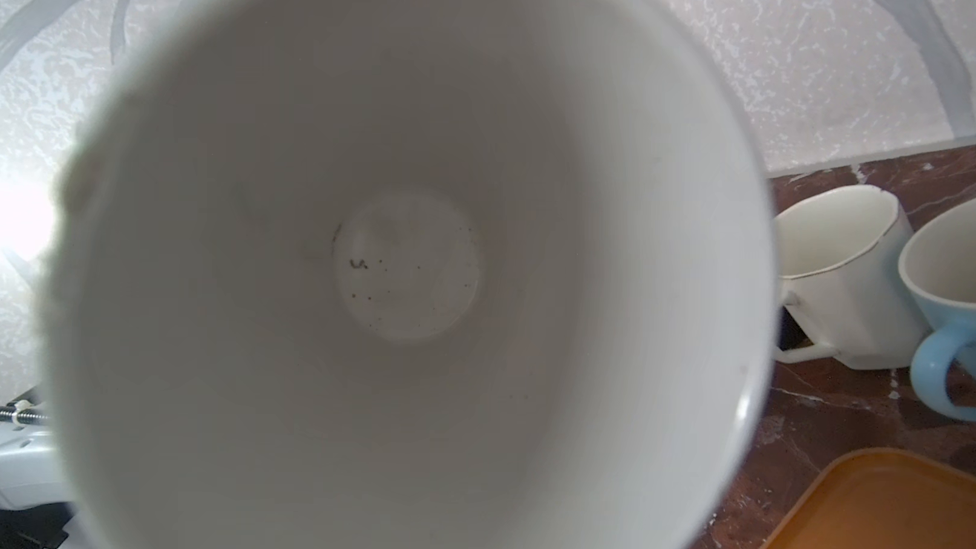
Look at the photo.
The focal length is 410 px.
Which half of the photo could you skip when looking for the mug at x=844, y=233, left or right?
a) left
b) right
a)
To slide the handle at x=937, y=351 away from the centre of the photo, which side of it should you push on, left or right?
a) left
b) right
a)
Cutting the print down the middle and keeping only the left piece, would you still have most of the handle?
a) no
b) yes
a)
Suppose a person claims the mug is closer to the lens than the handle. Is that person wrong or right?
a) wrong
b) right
a)
